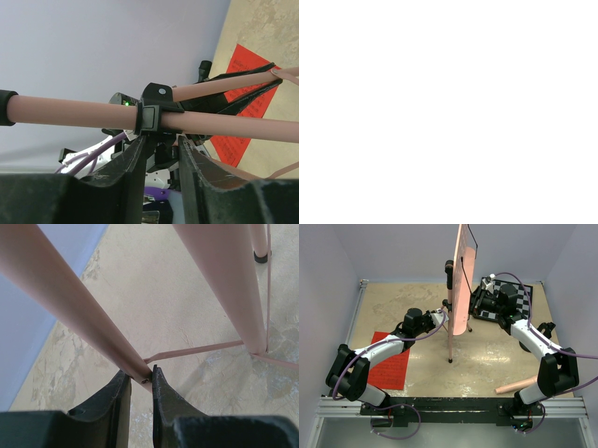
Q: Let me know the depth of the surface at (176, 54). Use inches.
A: 28.8 in
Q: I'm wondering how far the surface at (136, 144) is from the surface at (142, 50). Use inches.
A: 25.1 in
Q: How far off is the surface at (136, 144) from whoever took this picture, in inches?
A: 4.8 in
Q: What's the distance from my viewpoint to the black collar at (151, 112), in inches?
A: 5.5 in
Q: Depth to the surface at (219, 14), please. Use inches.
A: 26.9 in
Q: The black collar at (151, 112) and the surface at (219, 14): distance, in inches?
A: 26.9 in
